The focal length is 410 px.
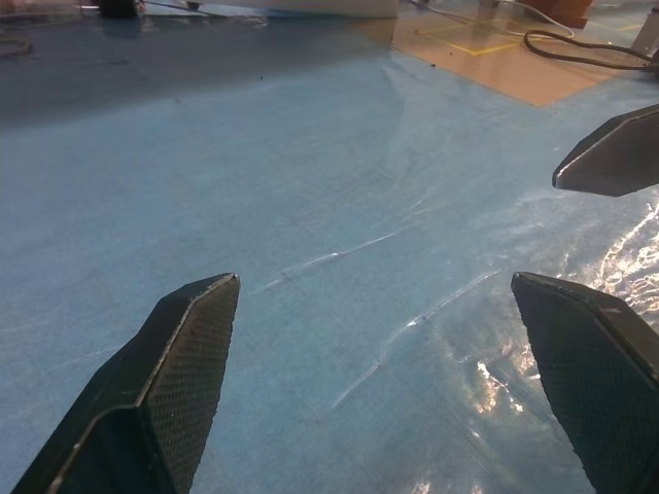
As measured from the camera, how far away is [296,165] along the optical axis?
0.30 metres

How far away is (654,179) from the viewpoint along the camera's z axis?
0.14 m

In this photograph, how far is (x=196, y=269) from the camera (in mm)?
211

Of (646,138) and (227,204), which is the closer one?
(646,138)

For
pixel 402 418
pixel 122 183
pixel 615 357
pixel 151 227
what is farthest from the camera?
pixel 122 183

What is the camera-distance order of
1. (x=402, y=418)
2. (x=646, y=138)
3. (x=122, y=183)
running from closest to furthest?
(x=646, y=138) → (x=402, y=418) → (x=122, y=183)

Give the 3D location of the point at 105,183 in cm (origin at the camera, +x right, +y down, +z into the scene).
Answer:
(-14.9, -4.5, 26.3)

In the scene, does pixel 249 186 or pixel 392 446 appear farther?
pixel 249 186

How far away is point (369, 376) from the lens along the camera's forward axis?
17.3 centimetres

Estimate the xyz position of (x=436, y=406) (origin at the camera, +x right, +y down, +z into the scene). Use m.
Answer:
(0.043, 0.064, 0.166)

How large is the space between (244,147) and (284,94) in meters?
0.12

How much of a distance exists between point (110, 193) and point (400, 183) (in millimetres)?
197

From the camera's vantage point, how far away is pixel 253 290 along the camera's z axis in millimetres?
204

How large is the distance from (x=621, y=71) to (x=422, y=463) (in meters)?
0.71

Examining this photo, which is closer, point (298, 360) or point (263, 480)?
point (263, 480)

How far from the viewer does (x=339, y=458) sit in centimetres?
14.7

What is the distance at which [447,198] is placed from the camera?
29.0 cm

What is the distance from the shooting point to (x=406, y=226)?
0.843ft

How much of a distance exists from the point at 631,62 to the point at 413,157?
0.56 m

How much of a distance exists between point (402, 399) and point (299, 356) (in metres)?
0.05

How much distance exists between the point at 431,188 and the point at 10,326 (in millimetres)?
260

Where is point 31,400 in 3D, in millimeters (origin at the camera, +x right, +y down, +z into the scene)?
(-115, 57, 152)

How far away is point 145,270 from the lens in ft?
0.68
